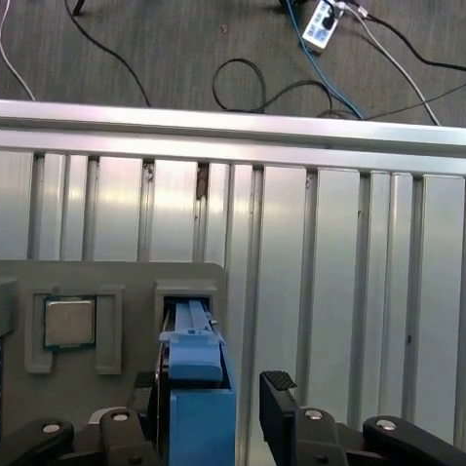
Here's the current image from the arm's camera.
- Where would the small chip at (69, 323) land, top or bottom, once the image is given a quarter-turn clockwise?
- Top
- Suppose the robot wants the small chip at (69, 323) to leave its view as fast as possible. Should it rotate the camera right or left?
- Right
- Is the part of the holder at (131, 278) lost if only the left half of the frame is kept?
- No
